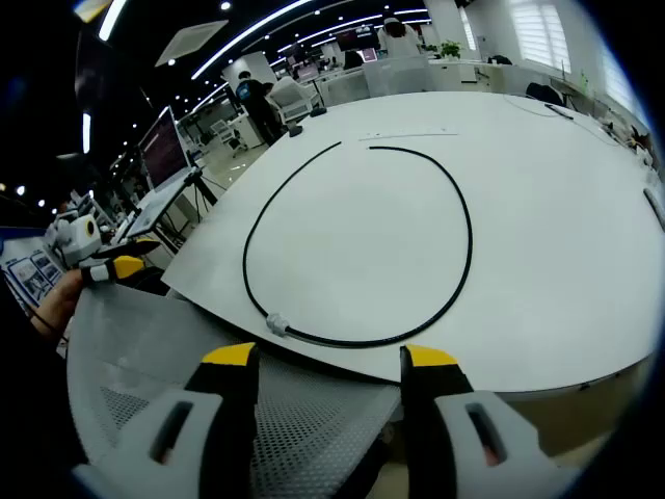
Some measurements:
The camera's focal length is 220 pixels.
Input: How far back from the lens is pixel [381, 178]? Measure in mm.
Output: ~404 mm
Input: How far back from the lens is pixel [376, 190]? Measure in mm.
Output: ~384 mm
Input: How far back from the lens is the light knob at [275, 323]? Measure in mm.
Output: ~274 mm
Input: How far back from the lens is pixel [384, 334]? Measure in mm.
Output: ~221 mm
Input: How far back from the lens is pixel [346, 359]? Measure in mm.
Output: ~218 mm
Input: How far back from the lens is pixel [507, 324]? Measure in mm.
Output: ~168 mm
